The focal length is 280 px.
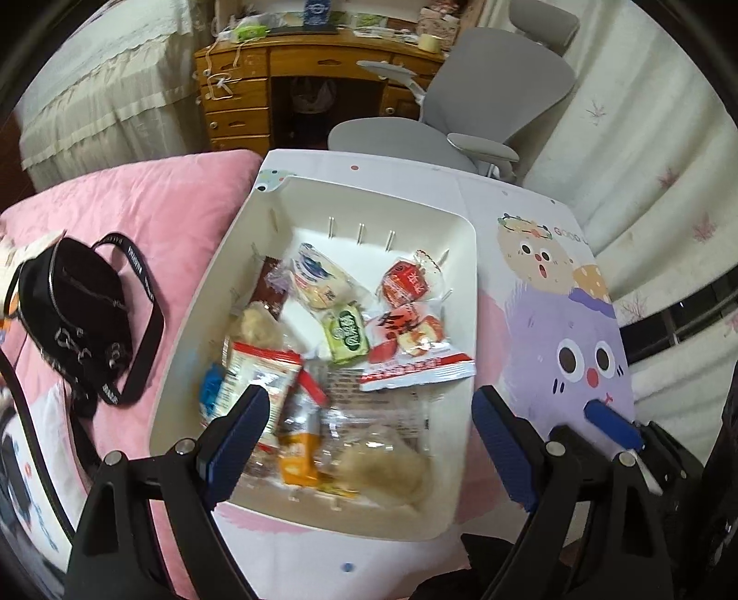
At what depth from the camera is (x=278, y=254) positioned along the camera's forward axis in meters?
0.34

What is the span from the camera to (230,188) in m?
0.54

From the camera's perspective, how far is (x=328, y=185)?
289 mm

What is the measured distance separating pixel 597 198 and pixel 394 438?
2.172ft

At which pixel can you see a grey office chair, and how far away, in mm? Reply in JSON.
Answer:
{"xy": [467, 106], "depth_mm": 683}

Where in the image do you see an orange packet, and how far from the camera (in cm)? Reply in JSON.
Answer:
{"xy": [297, 454], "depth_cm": 20.1}

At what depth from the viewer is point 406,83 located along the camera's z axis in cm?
78.4

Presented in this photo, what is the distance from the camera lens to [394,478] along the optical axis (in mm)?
195

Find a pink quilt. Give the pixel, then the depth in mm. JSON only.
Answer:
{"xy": [151, 202], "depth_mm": 493}

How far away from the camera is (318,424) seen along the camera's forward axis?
219 mm

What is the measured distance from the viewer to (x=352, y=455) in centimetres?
19.7

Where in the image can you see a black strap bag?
[78, 314]

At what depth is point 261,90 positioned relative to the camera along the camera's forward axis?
86.6cm

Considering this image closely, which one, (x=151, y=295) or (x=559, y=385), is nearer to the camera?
(x=559, y=385)

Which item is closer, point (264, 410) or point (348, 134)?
point (264, 410)

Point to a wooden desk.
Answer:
(286, 78)

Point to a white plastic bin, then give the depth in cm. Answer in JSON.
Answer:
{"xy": [463, 259], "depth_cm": 29.7}

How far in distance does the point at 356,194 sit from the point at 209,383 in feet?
0.79

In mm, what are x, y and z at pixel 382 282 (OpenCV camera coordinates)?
(17, -34, 314)

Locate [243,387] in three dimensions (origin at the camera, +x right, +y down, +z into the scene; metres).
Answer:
(-0.103, 0.061, 0.216)

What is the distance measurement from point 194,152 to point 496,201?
4.562ft

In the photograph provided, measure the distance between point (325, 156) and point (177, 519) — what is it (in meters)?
0.51

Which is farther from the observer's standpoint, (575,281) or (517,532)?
(575,281)
